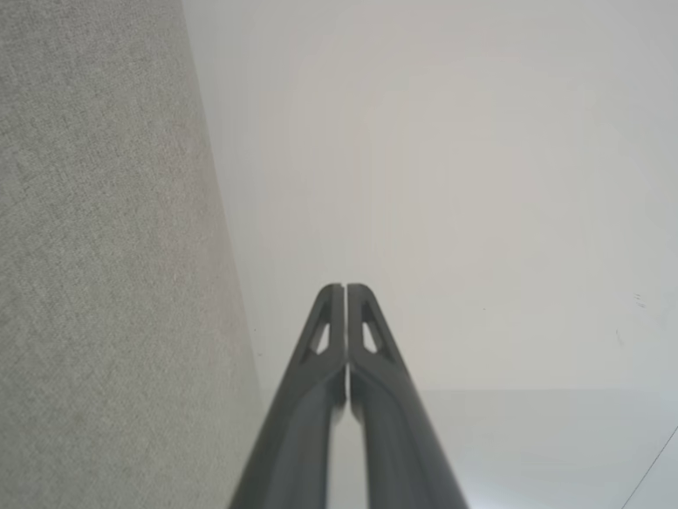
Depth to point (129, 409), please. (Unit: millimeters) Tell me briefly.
Its depth is about 244 millimeters.

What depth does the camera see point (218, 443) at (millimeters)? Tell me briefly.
379 millimeters, roughly.

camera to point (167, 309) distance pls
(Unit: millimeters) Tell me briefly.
Around 284 millimeters.

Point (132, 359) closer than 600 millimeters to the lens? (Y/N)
Y

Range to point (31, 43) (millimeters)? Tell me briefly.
Point (31, 43) sits about 168 millimeters away.

